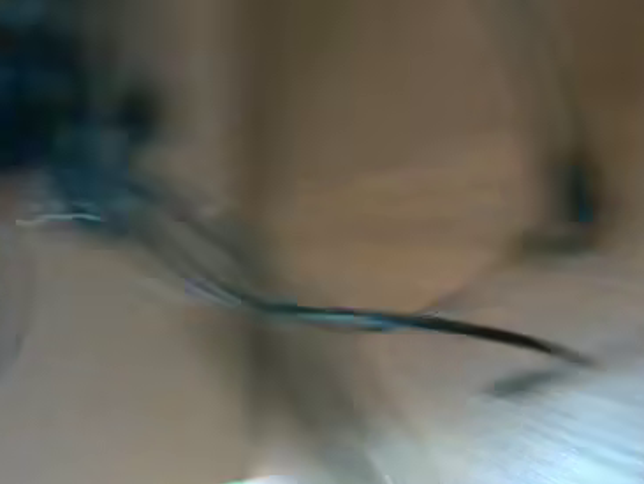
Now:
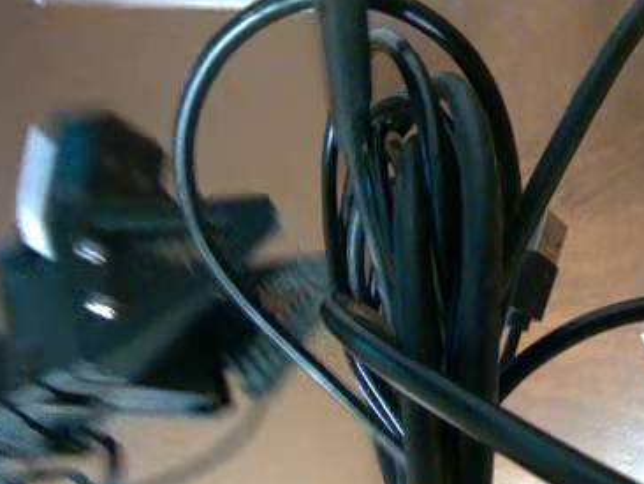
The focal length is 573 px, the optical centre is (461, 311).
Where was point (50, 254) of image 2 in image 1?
moved
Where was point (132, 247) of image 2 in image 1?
moved
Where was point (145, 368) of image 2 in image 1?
moved
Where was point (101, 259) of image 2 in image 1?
moved
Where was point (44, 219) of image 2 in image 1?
moved
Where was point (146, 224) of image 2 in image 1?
moved
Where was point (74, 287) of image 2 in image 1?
moved
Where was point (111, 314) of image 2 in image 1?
moved
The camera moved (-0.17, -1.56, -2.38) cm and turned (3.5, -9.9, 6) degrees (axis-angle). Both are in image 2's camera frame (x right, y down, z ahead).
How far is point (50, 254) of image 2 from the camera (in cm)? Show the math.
In image 1: it moved, so can't triangulate
Depth by eye ≈ 19.6 cm
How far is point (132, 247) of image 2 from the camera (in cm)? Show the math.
In image 1: it moved, so can't triangulate
Depth by eye ≈ 20.1 cm
